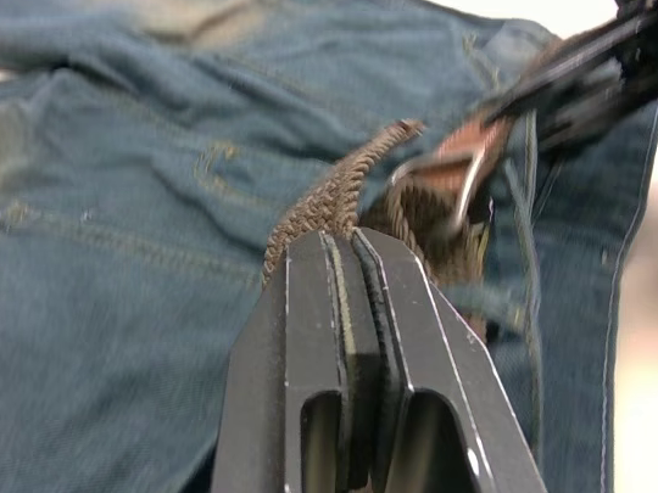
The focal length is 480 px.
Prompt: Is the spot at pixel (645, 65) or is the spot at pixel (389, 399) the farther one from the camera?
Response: The spot at pixel (645, 65).

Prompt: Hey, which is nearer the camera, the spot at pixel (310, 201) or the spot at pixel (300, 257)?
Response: The spot at pixel (300, 257).

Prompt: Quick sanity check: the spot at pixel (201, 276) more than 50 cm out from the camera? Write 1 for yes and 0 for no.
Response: 0

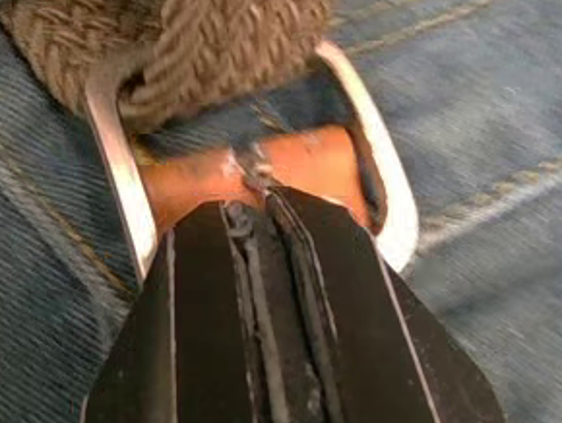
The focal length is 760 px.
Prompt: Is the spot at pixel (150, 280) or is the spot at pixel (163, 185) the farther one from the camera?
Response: The spot at pixel (163, 185).

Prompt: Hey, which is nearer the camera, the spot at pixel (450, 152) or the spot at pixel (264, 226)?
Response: The spot at pixel (264, 226).

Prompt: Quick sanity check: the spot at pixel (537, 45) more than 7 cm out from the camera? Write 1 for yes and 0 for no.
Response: 1

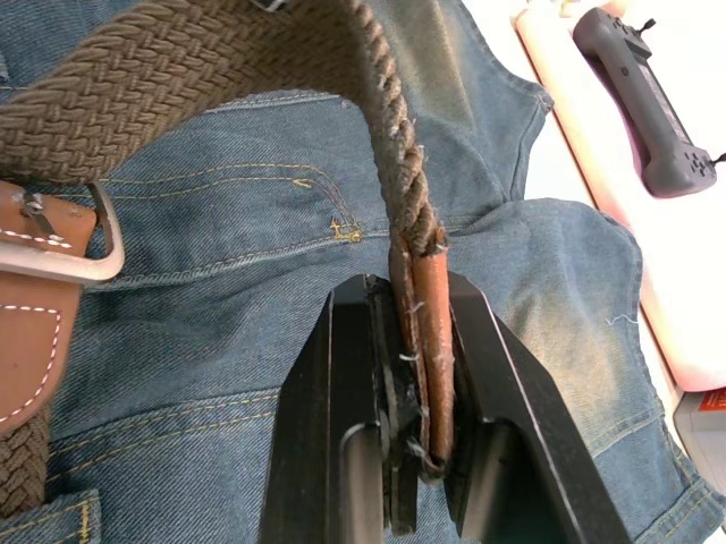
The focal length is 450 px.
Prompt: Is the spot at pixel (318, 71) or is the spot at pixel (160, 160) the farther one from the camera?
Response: The spot at pixel (160, 160).

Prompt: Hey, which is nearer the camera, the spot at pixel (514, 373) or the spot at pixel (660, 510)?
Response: The spot at pixel (514, 373).

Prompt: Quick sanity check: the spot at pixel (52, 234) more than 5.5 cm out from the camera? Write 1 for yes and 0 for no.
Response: 1

